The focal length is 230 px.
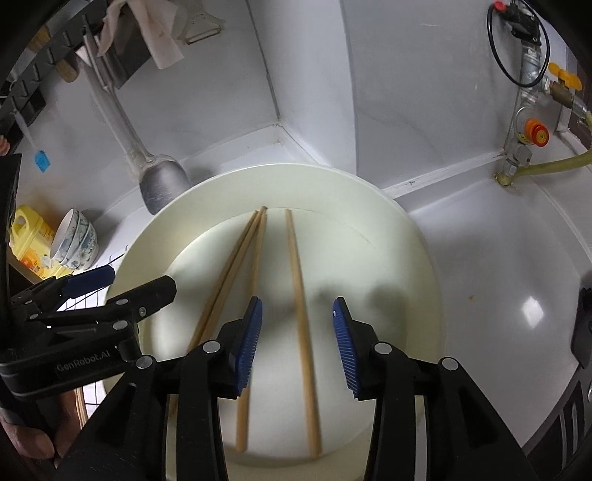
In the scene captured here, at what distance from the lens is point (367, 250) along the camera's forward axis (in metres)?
0.206

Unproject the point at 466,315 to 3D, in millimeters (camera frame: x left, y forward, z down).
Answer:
(-166, 171, 62)

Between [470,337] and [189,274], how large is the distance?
296 millimetres

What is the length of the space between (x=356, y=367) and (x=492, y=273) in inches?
9.00

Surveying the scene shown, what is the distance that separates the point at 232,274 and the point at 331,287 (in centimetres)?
9.7

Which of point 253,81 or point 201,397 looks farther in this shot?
point 253,81

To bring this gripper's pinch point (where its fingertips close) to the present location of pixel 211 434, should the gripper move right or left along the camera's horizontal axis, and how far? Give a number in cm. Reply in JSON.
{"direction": "left", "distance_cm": 2.3}

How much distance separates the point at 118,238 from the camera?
13.74 inches

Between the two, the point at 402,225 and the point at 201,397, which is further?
the point at 402,225

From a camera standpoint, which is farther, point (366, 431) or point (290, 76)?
point (290, 76)

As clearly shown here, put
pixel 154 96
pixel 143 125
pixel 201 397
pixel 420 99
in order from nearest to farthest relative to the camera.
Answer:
pixel 201 397 → pixel 420 99 → pixel 154 96 → pixel 143 125

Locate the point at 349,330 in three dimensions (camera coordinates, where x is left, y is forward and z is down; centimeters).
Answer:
(-2.2, 9.1, 3.3)

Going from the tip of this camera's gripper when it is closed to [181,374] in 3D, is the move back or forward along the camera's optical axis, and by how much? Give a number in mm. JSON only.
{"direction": "back", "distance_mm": 70}

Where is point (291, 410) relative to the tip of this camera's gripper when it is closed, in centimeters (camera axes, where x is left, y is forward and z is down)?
(0.5, 1.3, 8.3)

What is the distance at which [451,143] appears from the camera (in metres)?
0.200

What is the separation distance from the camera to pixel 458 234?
221 mm

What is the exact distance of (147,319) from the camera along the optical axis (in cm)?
20.5

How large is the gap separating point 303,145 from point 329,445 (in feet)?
1.147

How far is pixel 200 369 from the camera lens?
0.063 metres

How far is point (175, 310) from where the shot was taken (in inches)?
8.22

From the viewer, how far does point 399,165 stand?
0.204 meters

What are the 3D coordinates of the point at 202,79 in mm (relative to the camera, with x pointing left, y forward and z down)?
(153, 268, -282)

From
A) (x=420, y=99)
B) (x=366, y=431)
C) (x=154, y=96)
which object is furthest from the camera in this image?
(x=154, y=96)

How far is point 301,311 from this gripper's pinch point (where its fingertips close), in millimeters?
56

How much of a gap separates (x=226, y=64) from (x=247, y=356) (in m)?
0.402

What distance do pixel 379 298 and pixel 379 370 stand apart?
11.6 cm

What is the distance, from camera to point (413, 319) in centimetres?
14.8
